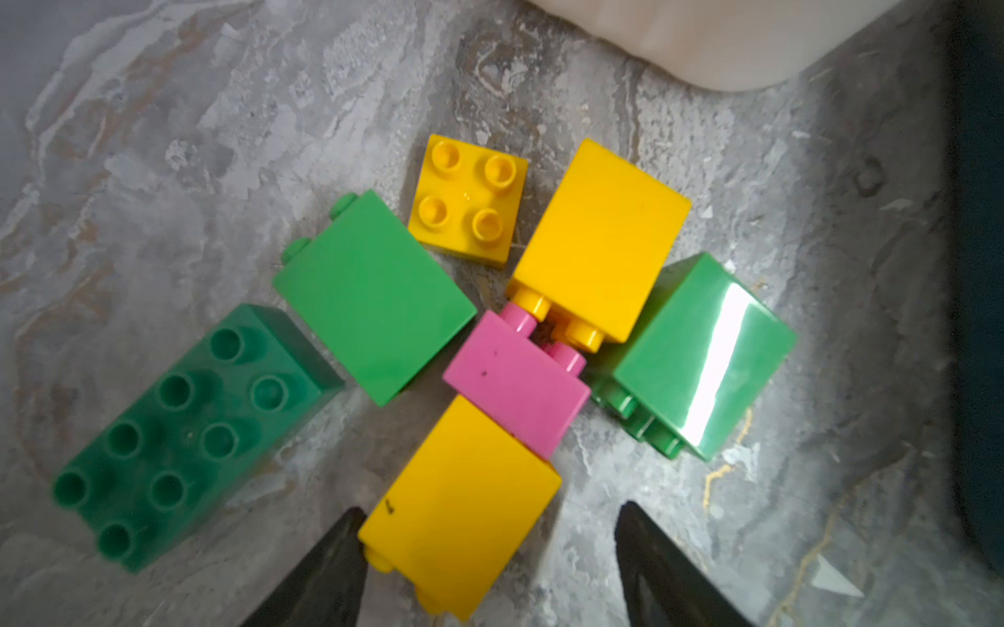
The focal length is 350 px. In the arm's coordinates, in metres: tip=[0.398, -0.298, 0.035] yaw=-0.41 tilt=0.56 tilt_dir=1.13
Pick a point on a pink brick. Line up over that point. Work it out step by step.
Pink brick: at (516, 380)
Going straight down, the gripper lands at: (488, 527)
Gap right in the image ≈ 0.007 m
Gap up in the image ≈ 0.037 m
Image right, in the arm's axes = (cos(yaw), sin(yaw)) = (cos(-0.41), sin(-0.41)) = (0.917, -0.399)
Image up, in the arm's axes = (-sin(yaw), cos(yaw)) = (0.399, 0.917)
Move = gap right × image right + gap up × image up = 0.007 × (0.917, -0.399) + 0.037 × (0.399, 0.917) = (0.021, 0.031) m
Target = tip + move = (0.398, -0.298) + (0.021, 0.031) = (0.419, -0.267) m
Distance to move = √(0.021² + 0.031²) = 0.037 m
Lined up before moving (within 0.02 m)? 0.037 ≥ 0.02, so no
